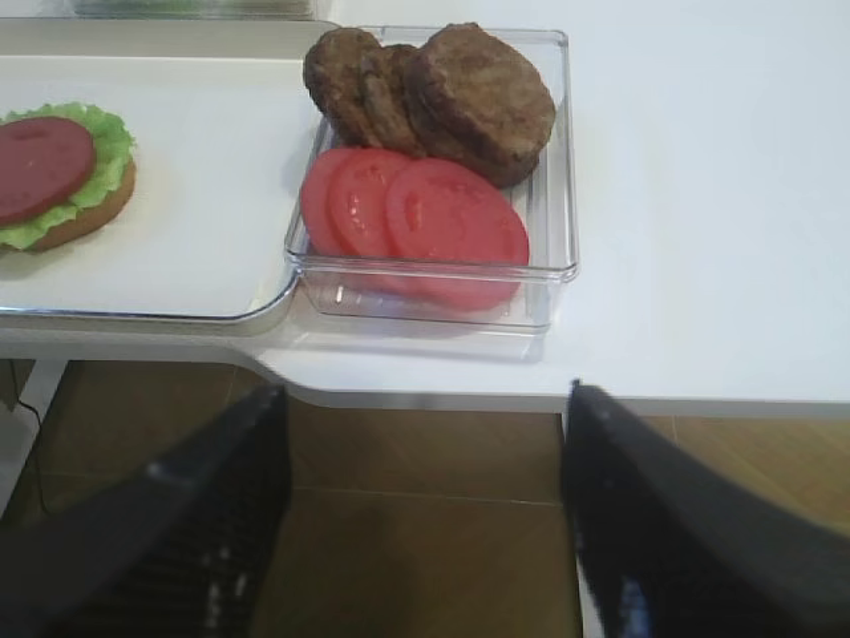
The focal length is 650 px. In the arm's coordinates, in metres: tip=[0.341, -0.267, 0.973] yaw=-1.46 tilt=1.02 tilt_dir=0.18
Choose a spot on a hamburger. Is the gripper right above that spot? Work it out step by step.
Hamburger: pixel (52, 180)
Where the gripper would land: (468, 608)
Offset right in the image ≈ -0.209 m
Offset up in the image ≈ 0.202 m
Image right, in the arm's axes = (cos(yaw), sin(yaw)) = (cos(-1.46), sin(-1.46)) = (0.111, -0.994)
Image up, in the arm's axes = (-sin(yaw), cos(yaw)) = (0.994, 0.111)
Move = offset right × image right + offset up × image up = -0.209 × (0.111, -0.994) + 0.202 × (0.994, 0.111) = (0.178, 0.230) m
New position = tip + move = (0.341, -0.267) + (0.178, 0.230) = (0.519, -0.037) m
Distance to move = √(0.178² + 0.230²) = 0.291 m
Lined up (within 0.02 m)? 0.291 ≥ 0.02, so no
